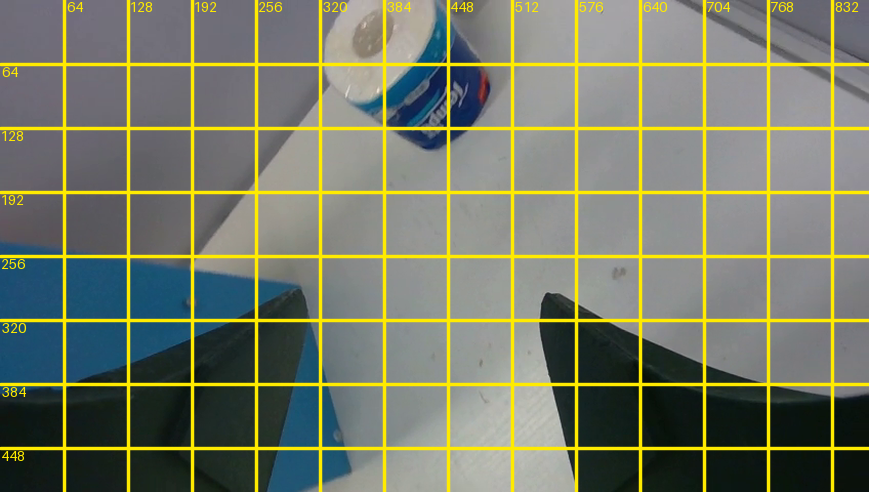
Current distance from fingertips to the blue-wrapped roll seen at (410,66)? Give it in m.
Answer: Roughly 0.234 m.
